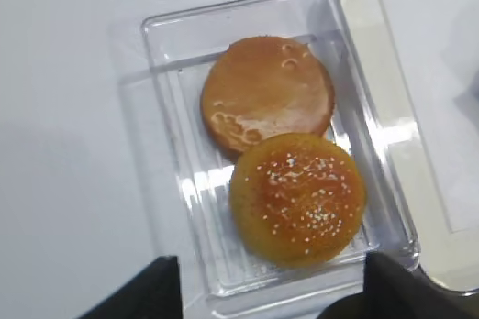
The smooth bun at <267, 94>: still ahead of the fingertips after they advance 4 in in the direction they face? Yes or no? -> Yes
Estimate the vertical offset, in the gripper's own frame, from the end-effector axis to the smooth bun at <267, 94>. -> 0.9 in up
